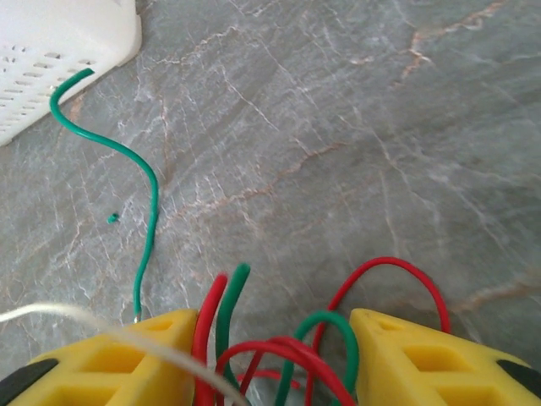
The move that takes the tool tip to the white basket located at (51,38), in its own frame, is 3.4 inches left, 2.9 inches up and 2.9 inches forward.
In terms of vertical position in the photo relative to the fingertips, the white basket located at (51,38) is further up.
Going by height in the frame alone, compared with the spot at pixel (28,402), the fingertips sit higher.
